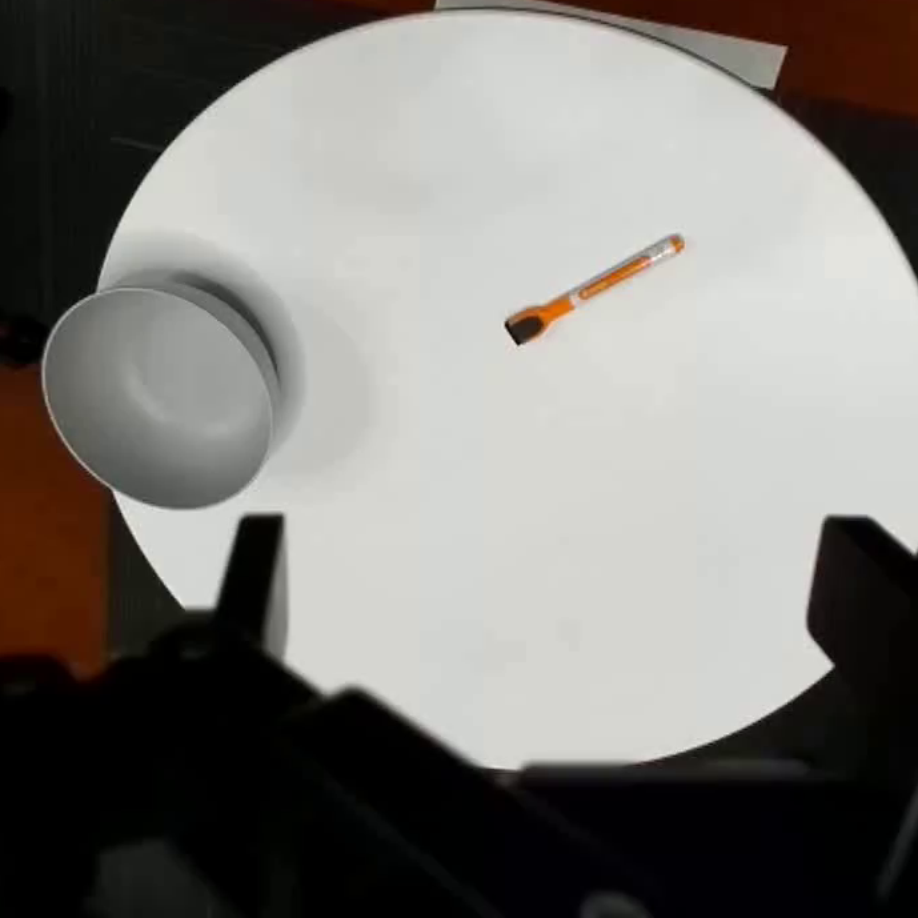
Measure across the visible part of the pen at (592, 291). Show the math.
Physical size ≈ 12.0 cm
Opposite edges: (510, 334), (684, 245)
Apparent size = √((684 − 510)² + (334 − 245)²) = 195 px
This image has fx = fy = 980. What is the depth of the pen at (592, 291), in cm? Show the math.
Distance from the camera = focal length × physical size / apparent size = 980 × 12.0 / 195 = 60.3 cm
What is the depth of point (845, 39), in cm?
109.3
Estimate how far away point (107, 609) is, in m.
1.613
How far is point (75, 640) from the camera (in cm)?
166.6
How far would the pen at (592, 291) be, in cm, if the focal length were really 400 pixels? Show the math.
Distance from the camera = focal length × physical size / apparent size = 400 × 12.0 / 195 = 24.6 cm
